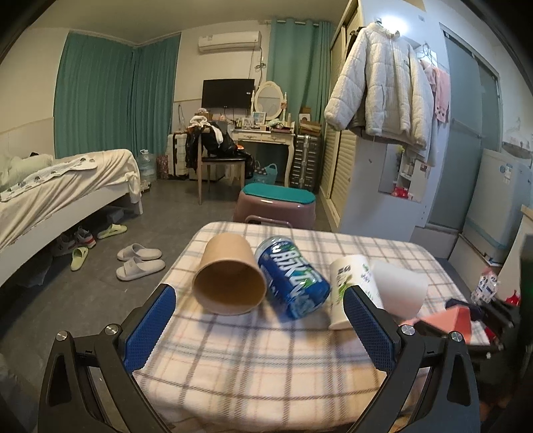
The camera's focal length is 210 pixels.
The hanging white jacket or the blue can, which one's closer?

the blue can

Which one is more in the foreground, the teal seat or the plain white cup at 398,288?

the plain white cup

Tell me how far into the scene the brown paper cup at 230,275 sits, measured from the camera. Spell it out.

twelve inches

